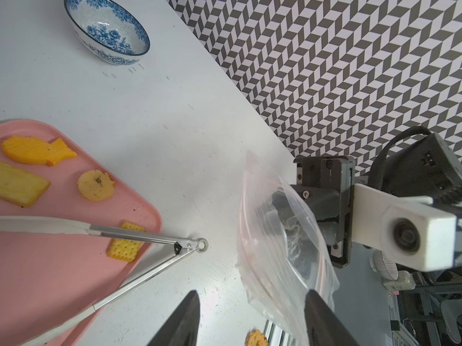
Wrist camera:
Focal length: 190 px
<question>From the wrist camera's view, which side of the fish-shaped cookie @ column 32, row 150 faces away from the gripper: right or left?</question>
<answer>left</answer>
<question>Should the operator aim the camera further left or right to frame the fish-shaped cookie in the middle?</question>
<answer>left</answer>
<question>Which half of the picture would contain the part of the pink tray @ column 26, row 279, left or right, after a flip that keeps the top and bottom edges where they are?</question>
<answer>right</answer>
